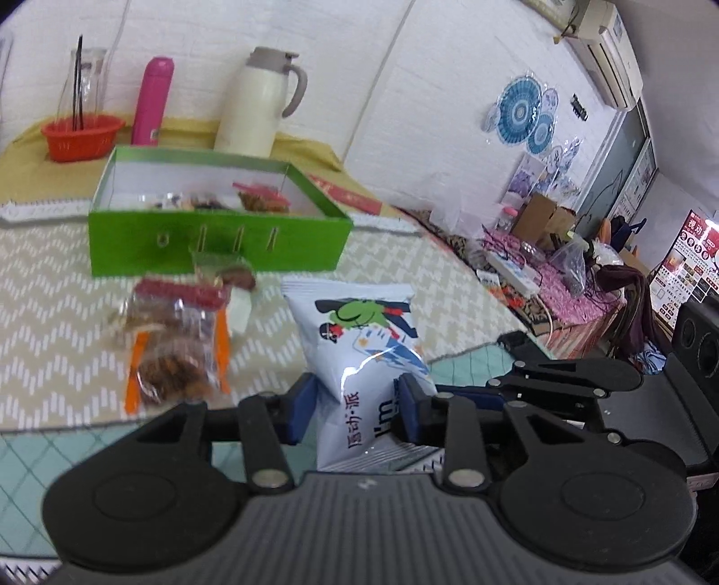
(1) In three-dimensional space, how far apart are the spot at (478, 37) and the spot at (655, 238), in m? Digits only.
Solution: 3.025
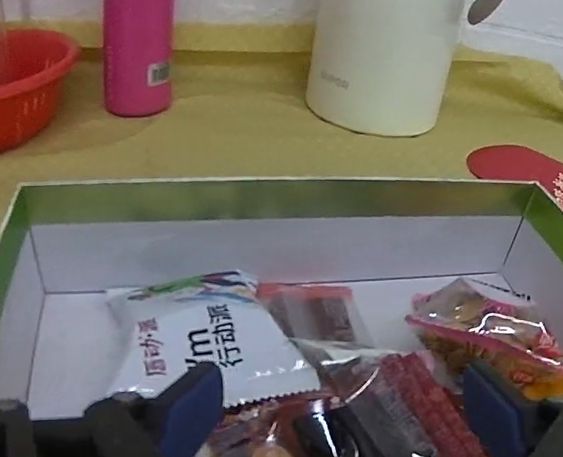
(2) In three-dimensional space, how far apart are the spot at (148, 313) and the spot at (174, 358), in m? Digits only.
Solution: 0.028
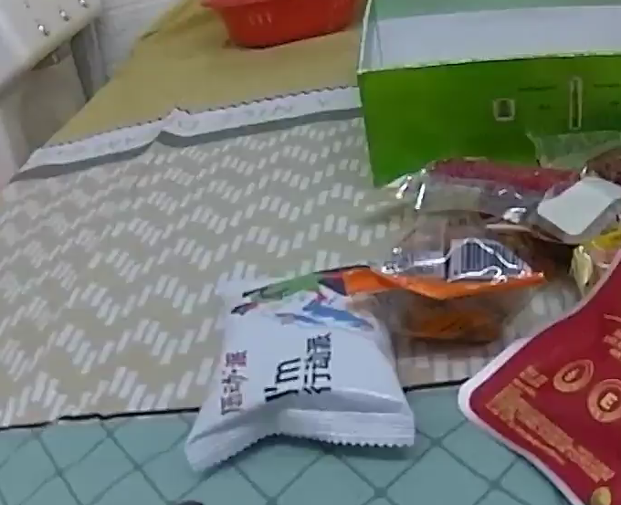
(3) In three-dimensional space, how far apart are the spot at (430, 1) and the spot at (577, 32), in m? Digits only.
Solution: 0.120
